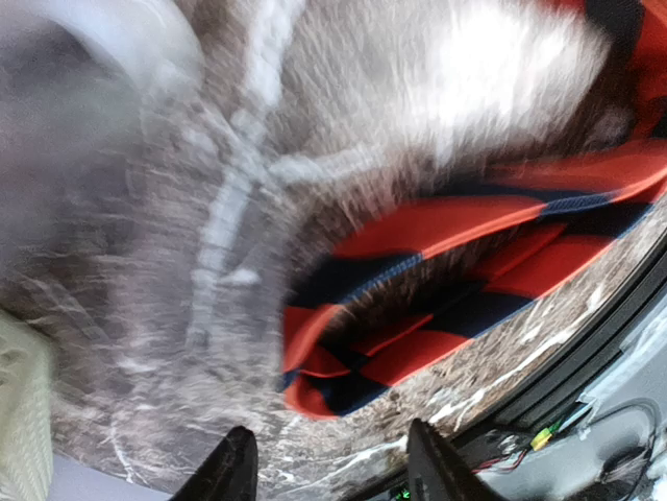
(1) Compared with the spot at [566, 79], is the spot at [150, 381] farther from the camera?
Solution: Yes.
(2) How far away from the viewer does the spot at [343, 443] sit (meters)?
Solution: 0.211 m.
(3) Can you estimate how far the spot at [150, 381] is from the spot at [611, 114] (meters)?
Solution: 0.244 m.
